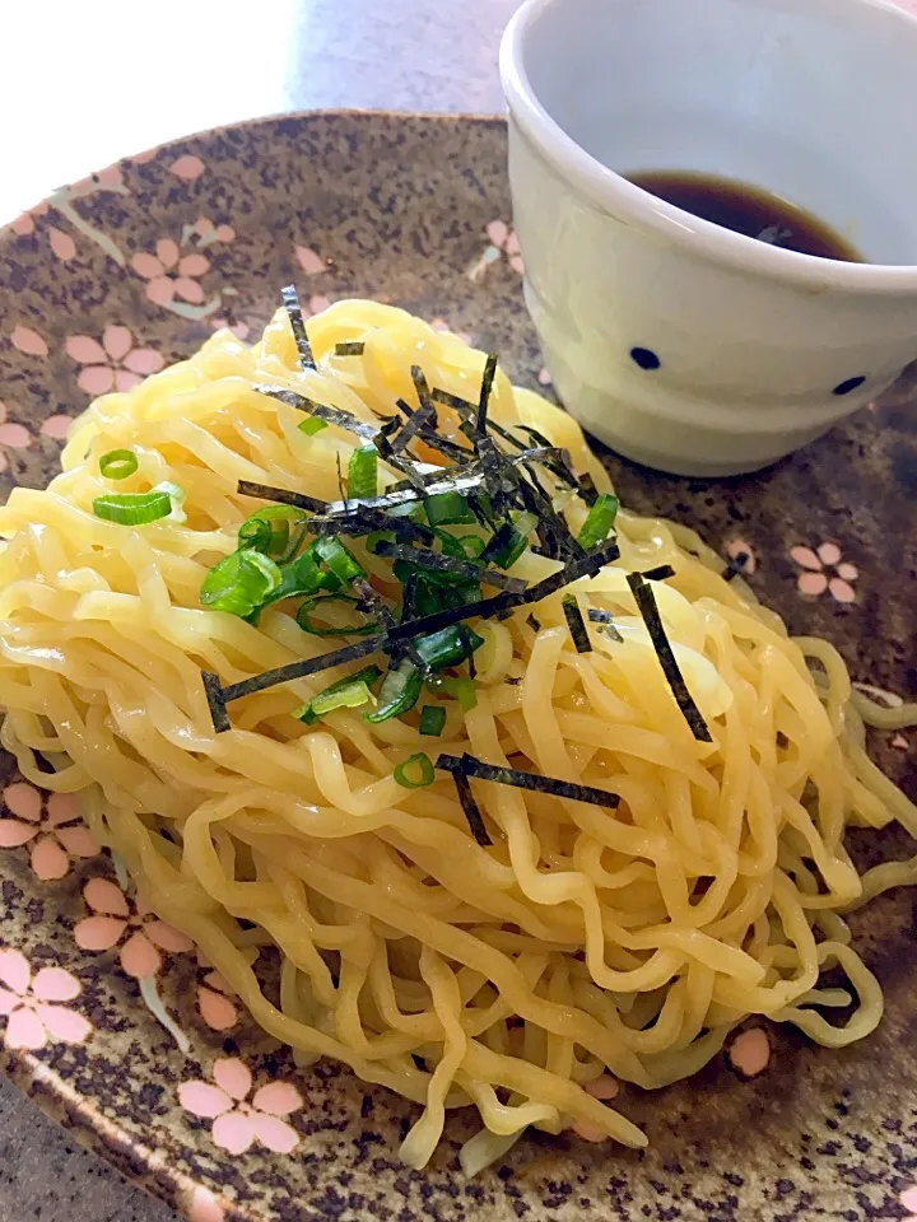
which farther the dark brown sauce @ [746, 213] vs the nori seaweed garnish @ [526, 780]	dark brown sauce
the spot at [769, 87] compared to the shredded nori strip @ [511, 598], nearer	shredded nori strip @ [511, 598]
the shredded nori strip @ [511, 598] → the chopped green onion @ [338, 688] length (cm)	3
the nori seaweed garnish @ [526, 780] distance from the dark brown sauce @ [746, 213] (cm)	14
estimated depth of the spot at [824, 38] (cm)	31
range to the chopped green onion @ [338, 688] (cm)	24
